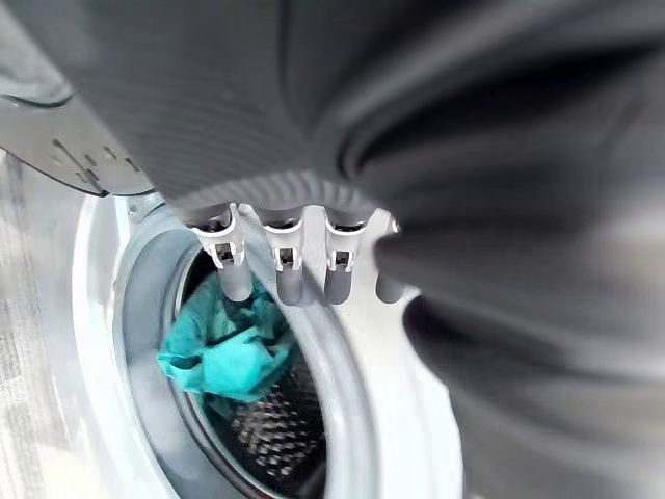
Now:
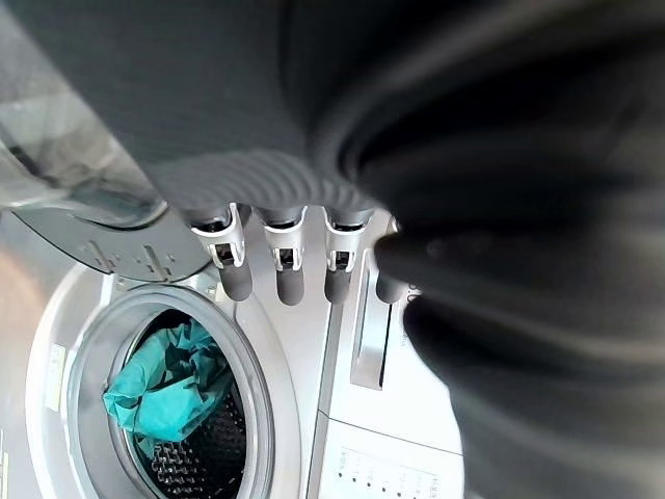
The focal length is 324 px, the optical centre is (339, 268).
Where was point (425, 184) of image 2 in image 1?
on the gripper
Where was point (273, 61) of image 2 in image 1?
on the gripper
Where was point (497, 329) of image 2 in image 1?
on the gripper
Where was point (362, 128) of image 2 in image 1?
on the gripper
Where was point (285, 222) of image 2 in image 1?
on the gripper
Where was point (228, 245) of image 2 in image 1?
on the gripper
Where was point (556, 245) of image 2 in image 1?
on the gripper
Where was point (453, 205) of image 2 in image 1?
on the gripper
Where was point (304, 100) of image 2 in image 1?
on the gripper
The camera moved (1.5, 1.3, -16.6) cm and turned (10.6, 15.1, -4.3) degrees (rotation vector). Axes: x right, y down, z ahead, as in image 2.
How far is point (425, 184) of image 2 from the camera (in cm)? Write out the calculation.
Match in image 1: it moves with the camera, so can't triangulate
Depth ≈ 6.3 cm
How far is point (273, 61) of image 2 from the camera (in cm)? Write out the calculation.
Match in image 1: it moves with the camera, so can't triangulate
Depth ≈ 5.5 cm
